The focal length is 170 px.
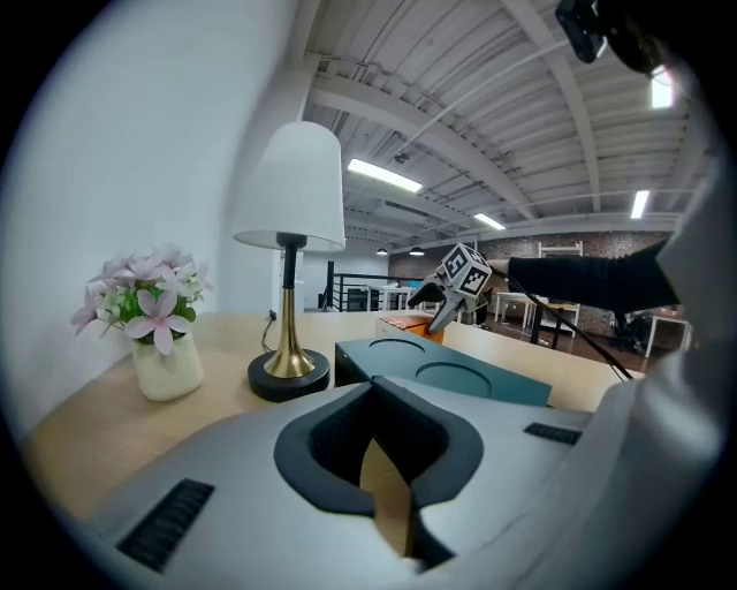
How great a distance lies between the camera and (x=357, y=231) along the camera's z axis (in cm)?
462.2

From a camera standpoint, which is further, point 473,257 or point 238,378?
point 473,257

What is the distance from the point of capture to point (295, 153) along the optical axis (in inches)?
6.35

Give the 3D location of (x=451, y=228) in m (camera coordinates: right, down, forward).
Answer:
(2.260, -1.805, 4.366)

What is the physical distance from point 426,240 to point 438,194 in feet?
5.770

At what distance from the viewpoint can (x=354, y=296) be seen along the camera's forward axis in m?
4.071

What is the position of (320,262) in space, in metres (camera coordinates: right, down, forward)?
(-1.338, -0.871, 4.581)

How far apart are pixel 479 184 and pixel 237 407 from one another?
12.614 feet

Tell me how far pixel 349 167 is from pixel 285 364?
2.296 m

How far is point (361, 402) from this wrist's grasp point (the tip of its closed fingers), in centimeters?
2.6

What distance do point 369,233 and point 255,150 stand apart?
4142mm

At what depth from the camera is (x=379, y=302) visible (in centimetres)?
360.2

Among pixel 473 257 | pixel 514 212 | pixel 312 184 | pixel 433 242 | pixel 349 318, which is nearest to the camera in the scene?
pixel 312 184

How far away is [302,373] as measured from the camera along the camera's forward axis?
0.725ft

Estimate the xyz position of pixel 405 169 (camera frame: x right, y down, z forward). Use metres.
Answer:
(0.600, -2.076, 2.510)

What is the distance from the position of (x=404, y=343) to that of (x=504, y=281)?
25.5 centimetres

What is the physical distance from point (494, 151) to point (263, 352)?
3228mm

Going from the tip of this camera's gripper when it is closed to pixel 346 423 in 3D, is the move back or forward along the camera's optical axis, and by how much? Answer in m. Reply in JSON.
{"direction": "back", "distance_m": 0.034}

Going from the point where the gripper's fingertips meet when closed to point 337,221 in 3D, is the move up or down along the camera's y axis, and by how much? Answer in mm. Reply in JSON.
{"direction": "up", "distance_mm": 143}

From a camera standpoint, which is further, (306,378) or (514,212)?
(514,212)

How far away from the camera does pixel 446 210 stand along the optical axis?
364.2 centimetres

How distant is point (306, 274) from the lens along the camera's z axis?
4.496m

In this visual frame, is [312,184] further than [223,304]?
No

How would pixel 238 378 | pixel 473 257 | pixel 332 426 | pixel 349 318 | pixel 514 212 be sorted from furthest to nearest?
pixel 514 212 → pixel 349 318 → pixel 473 257 → pixel 238 378 → pixel 332 426

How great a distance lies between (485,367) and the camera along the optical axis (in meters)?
0.178

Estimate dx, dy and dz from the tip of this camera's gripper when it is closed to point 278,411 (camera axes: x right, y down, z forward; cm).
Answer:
(-5.1, 0.2, -4.3)

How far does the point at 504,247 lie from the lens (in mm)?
3666
